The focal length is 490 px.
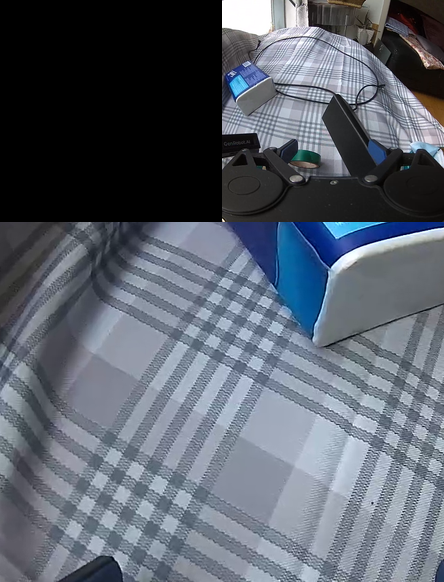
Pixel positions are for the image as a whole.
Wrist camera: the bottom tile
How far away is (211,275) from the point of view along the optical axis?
22.6cm

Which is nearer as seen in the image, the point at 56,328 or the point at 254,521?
the point at 254,521

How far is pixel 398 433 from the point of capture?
188 mm

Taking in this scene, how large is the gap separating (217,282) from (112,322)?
2.05 inches

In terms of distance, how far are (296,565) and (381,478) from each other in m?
0.048

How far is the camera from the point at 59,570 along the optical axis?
16.2 cm

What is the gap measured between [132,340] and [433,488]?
0.455 ft

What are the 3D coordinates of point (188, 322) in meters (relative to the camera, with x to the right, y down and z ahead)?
(-0.015, -0.035, 0.213)

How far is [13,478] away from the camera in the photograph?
168 mm

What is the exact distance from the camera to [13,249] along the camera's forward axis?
0.635 feet

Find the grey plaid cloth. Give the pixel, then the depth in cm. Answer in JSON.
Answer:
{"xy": [245, 430], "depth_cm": 18.9}

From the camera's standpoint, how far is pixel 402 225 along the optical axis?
6.39 inches

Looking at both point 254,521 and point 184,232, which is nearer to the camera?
point 254,521

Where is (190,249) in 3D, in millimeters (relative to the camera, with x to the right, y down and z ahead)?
(-17, -75, 235)

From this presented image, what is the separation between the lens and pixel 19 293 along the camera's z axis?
198mm

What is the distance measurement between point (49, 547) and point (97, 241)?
0.427 feet

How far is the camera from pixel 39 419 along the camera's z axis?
0.596ft
